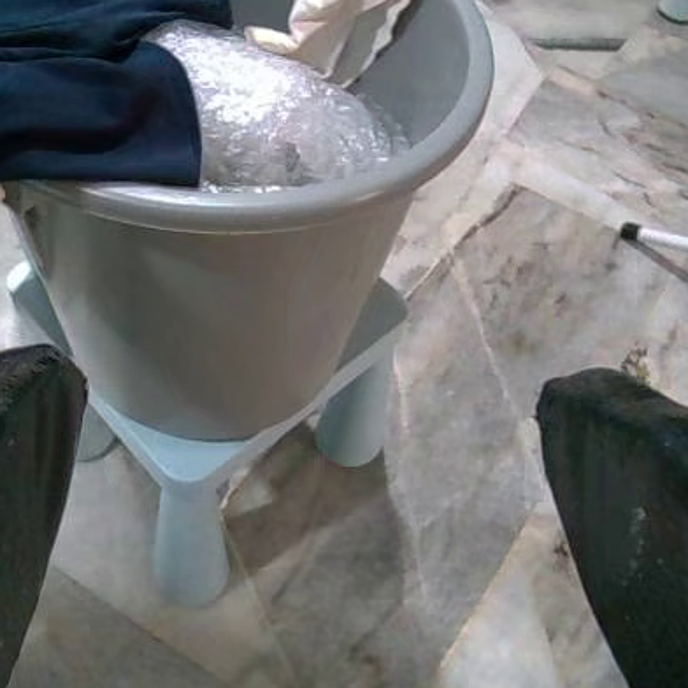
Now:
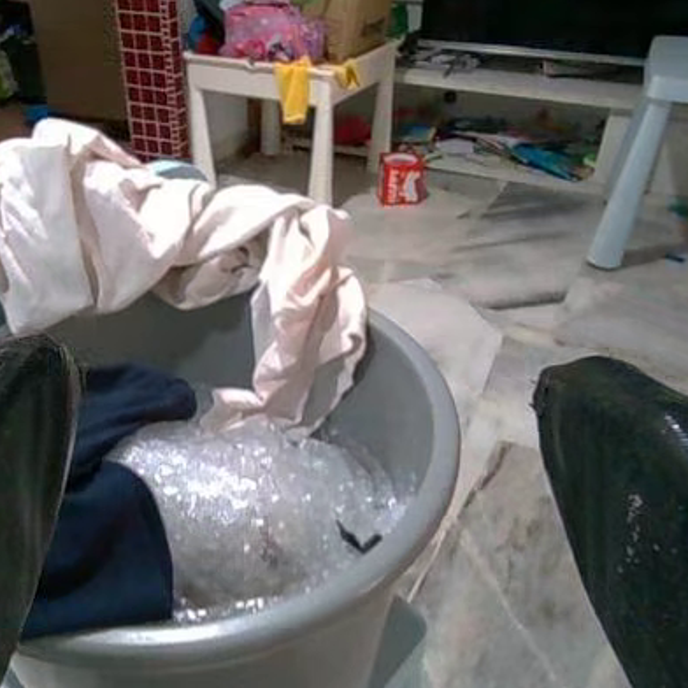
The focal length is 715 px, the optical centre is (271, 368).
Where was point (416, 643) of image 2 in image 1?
[394, 326]
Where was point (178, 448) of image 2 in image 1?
[214, 46]
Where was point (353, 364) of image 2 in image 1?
[396, 14]
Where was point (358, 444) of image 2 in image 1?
[383, 110]
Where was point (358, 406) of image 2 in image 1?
[390, 70]
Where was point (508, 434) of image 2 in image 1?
[523, 178]
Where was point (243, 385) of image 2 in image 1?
[277, 27]
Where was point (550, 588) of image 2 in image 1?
[524, 323]
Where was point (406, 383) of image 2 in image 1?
[448, 38]
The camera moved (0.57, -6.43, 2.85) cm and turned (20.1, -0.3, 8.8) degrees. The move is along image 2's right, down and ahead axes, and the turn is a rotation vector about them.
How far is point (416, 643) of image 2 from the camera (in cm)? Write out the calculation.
Match in image 1: (394, 326)
Lens distortion: small
Without the rotation = (394, 326) rotated by (-20.1, 0.3, -8.8) degrees = (414, 562)
Shift in y = 562 - 643 = -81 px
Pixels from centre = 562 - 368 = 194 px
Depth = (focal length · move down - pixels from centre · move ahead) / shift = (715 · (-6.43) - 194 · 2.85) / (-81) = (-4597.45 - 552.9) / (-81) = -5150.35 / (-81) = 63.6 cm
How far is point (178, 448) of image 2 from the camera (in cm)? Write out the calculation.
Match in image 1: (214, 46)
Lens distortion: small
Without the rotation = (214, 46) rotated by (-20.1, 0.3, -8.8) degrees = (196, 326)
Shift in y = 326 - 448 = -122 px
Pixels from centre = 326 - 368 = -42 px
Depth = (focal length · move down - pixels from centre · move ahead) / shift = (715 · (-6.43) - (-42) · 2.85) / (-122) = (-4597.45 - (-119.7)) / (-122) = -4477.75 / (-122) = 36.7 cm
